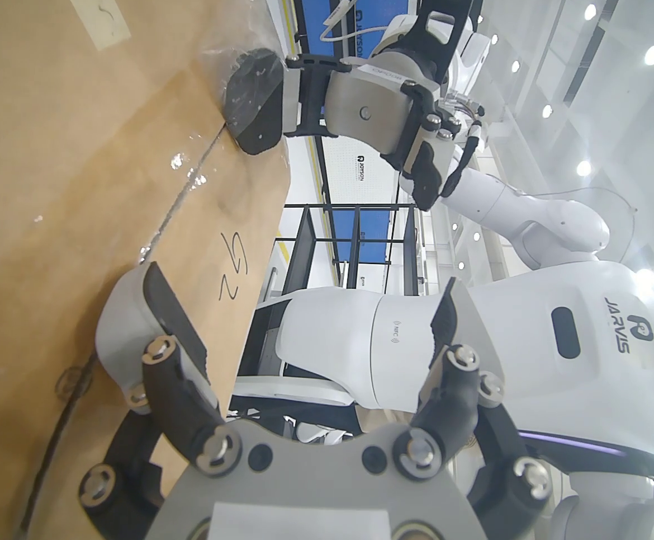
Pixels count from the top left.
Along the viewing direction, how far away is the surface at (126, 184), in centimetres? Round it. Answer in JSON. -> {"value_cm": 9}
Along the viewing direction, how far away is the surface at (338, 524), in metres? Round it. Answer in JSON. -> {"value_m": 0.05}
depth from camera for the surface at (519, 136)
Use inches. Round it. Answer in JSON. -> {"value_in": 185}
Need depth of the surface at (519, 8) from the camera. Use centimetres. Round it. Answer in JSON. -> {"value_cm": 395}
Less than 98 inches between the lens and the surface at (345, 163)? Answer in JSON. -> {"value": false}
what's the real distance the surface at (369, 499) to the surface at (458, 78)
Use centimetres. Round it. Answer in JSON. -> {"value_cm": 29}
